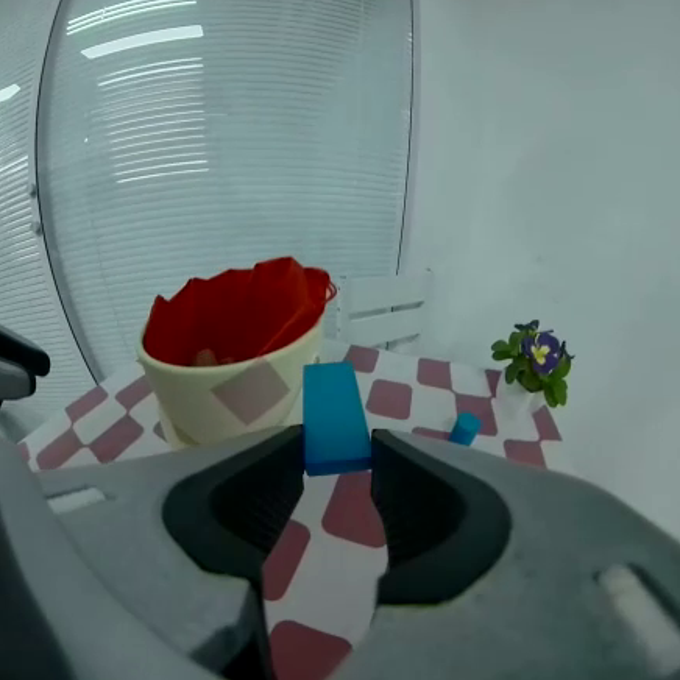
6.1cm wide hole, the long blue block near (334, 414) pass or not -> yes
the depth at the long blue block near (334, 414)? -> That's 115mm.
